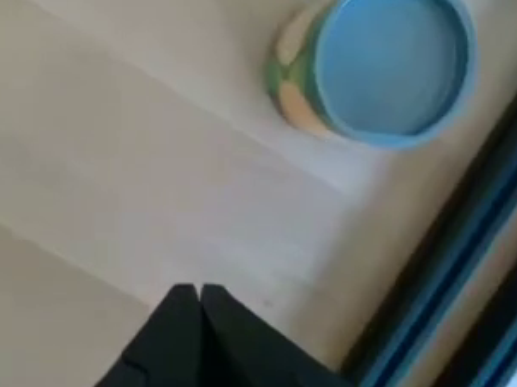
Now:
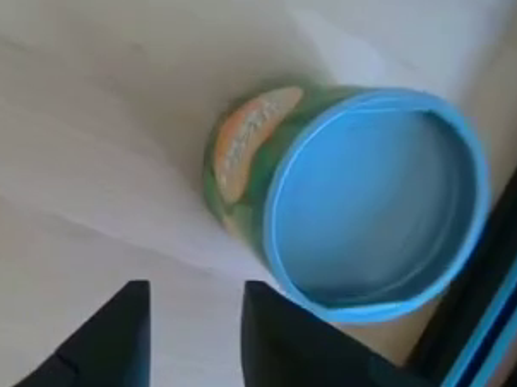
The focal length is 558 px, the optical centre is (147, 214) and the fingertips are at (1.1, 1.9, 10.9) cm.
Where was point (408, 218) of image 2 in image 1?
[421, 74]
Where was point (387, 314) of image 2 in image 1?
[406, 142]
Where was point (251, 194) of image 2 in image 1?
[304, 49]
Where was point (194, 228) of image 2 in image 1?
[260, 116]
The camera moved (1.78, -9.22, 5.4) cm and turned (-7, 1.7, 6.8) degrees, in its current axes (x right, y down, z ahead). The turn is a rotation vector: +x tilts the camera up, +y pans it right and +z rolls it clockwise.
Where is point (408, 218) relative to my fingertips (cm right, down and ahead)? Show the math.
Match in image 1: (421, 74)
Lens distortion: small
Without the rotation = (421, 74) rotated by (7, -1.7, -6.8) degrees = (389, -30)
Shift in y = -30 - 218 = -248 px
Pixels from centre = -30 - 214 = -244 px
Depth = (focal length * move down - pixels from centre * move ahead) / shift = (558 * (-9.22) - (-244) * 5.4) / (-248) = (-5144.76 - (-1317.6)) / (-248) = -3827.16 / (-248) = 15.4 cm
Right of the camera = (x - centre x) * depth / focal length = (408 - 147) * 15.4 / 558 = 7.2 cm
Down from the camera = (y - centre y) * depth / focal length = (218 - 214) * 15.4 / 558 = 0.1 cm
From the fingertips = (right, down, depth) - fingertips = (7.2, 0.1, 15.4) - (1.1, 1.9, 10.9) = (6.1, -1.8, 4.5) cm
If I closed now, would that point be between the fingertips? no
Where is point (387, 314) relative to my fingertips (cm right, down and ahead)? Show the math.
Match in image 1: (406, 142)
Lens distortion: small
Without the rotation = (406, 142) rotated by (7, -1.7, -6.8) degrees = (378, 43)
Shift in y = 43 - 314 = -271 px
Pixels from centre = 43 - 214 = -171 px
Depth = (focal length * move down - pixels from centre * move ahead) / shift = (558 * (-9.22) - (-171) * 5.4) / (-271) = (-5144.76 - (-923.4)) / (-271) = -4221.36 / (-271) = 15.6 cm
Right of the camera = (x - centre x) * depth / focal length = (387 - 147) * 15.6 / 558 = 6.7 cm
Down from the camera = (y - centre y) * depth / focal length = (314 - 214) * 15.6 / 558 = 2.8 cm
From the fingertips = (right, down, depth) - fingertips = (6.7, 2.8, 15.6) - (1.1, 1.9, 10.9) = (5.6, 0.9, 4.7) cm
If I closed now, would that point be between the fingertips? no
